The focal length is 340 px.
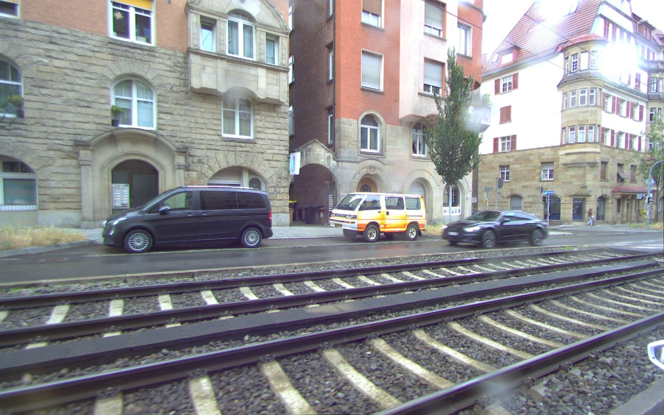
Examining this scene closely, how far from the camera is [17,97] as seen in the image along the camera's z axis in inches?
455

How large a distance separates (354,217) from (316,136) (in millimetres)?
8479

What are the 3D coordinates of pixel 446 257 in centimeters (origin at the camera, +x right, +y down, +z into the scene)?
(304, 124, 921)

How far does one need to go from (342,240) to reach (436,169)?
7.44 m

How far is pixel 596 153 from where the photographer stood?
33.4 m

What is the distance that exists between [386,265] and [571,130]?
33.3m

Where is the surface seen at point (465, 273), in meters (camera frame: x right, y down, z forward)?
(2.82, 1.32, 7.34)

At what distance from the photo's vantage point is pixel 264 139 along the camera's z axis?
52.6ft

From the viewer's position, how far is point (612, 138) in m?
35.2

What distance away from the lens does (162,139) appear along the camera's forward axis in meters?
13.5

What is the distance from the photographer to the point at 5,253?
27.1ft

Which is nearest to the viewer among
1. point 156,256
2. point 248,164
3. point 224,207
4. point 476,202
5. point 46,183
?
point 156,256

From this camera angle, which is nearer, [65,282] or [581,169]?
[65,282]

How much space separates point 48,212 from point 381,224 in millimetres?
12243

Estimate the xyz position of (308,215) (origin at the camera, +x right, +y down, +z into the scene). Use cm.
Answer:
(-153, 34, 1998)

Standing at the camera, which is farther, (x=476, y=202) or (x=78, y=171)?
(x=476, y=202)

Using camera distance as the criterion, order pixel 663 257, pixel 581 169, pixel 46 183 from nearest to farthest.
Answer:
pixel 663 257 < pixel 46 183 < pixel 581 169

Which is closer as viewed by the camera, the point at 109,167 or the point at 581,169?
the point at 109,167

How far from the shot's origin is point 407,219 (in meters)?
14.7

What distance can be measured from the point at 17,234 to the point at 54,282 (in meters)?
4.37

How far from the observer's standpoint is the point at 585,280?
7025 millimetres

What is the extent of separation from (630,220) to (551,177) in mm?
7550

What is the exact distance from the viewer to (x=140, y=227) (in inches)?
377
